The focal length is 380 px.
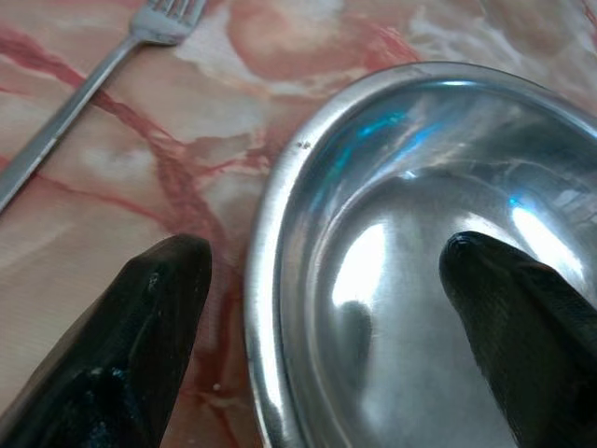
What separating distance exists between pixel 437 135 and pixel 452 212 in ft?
0.11

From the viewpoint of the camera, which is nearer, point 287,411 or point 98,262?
point 287,411

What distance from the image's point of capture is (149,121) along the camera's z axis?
0.14 meters

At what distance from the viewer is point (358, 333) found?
0.12 m

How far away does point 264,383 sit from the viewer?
72 mm

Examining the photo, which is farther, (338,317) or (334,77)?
(334,77)

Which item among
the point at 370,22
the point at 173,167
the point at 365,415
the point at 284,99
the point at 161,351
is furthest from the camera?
the point at 370,22

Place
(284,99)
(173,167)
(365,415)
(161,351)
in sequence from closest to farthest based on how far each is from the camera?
(161,351) → (365,415) → (173,167) → (284,99)

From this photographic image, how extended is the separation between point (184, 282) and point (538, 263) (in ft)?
0.24

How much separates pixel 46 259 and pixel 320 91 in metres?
0.13

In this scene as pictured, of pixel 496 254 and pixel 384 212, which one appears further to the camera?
pixel 384 212

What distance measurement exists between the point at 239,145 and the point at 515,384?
117mm

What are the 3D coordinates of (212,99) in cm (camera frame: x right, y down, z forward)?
(-3.6, -5.1, 15.2)

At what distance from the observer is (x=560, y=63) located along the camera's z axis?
0.818ft

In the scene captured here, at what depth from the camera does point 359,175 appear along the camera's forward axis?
5.24 inches

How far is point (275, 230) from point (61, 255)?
70 millimetres

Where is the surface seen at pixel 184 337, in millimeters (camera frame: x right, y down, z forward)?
(-24, 23, 77)

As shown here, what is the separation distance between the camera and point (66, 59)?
0.14m

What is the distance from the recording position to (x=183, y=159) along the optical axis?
137 mm

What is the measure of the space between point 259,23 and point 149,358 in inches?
6.55

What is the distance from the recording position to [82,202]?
0.394 ft

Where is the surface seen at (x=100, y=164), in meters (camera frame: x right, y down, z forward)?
(-0.067, -0.021, 0.127)

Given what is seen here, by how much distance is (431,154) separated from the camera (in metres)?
0.15
